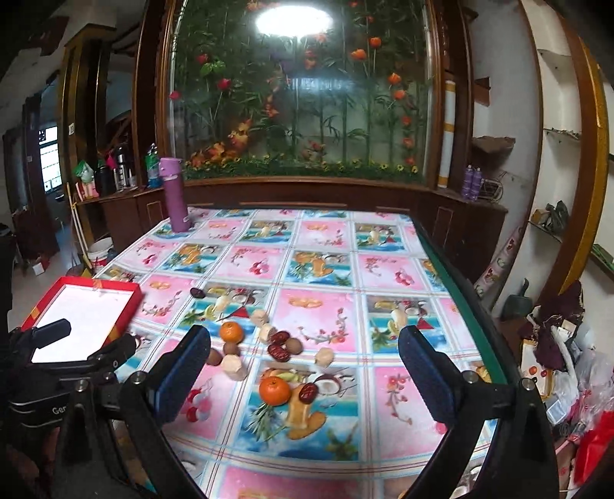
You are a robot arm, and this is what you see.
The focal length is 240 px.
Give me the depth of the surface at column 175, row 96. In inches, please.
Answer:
44.1 inches
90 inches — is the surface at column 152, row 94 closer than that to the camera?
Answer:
Yes
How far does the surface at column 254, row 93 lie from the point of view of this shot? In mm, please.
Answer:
1140 millimetres
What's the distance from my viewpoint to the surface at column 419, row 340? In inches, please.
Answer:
3.7 inches
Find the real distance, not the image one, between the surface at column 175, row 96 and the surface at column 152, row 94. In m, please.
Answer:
0.319 metres
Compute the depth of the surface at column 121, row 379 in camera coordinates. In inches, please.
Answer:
8.4 inches
